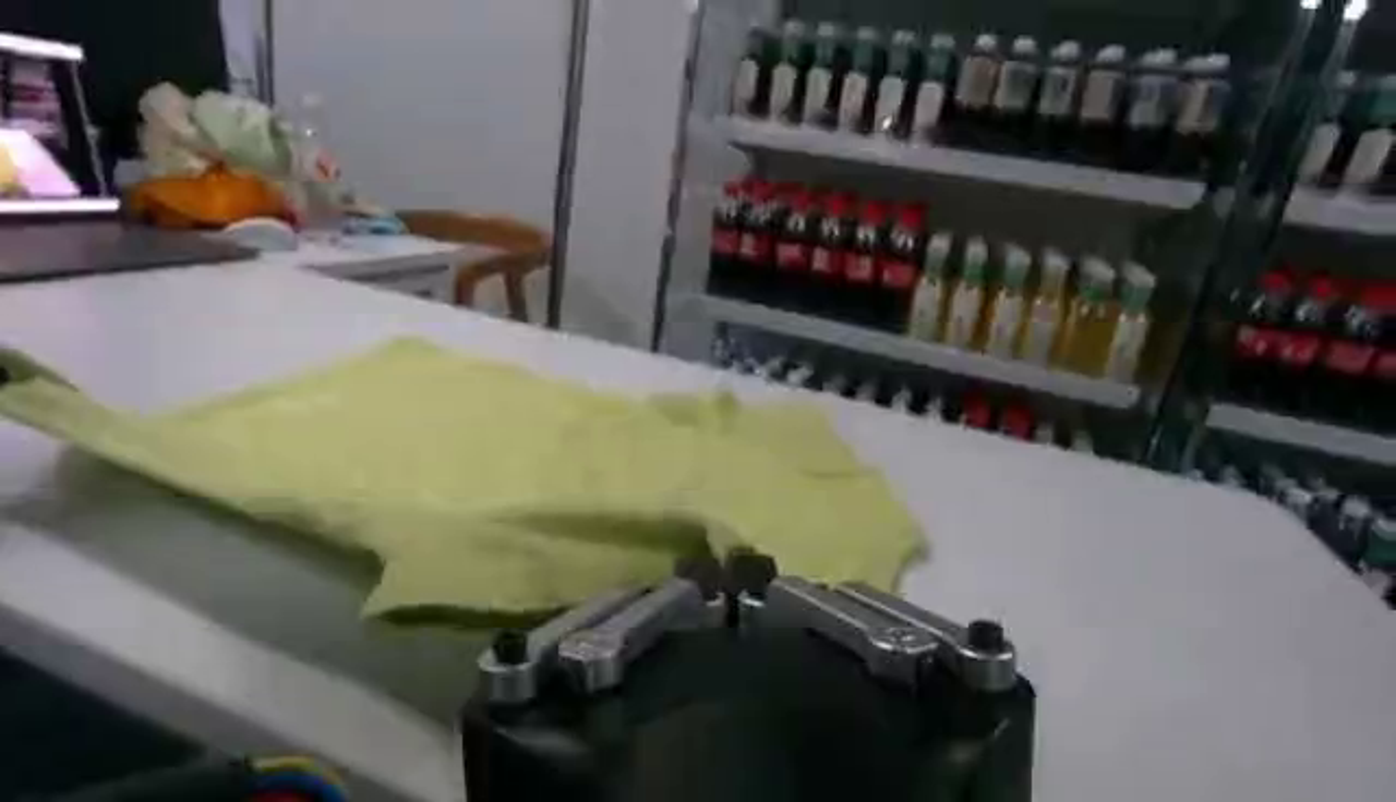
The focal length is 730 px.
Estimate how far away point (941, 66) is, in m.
1.31
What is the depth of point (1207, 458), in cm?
140.9
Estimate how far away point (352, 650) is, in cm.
31.4
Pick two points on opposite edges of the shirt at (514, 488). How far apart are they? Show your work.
Real size: about 49.8 cm
Edge pixels: (95, 454), (919, 522)
Apparent size = sqrt((919 - 95)^2 + (522 - 454)^2) = 827 px
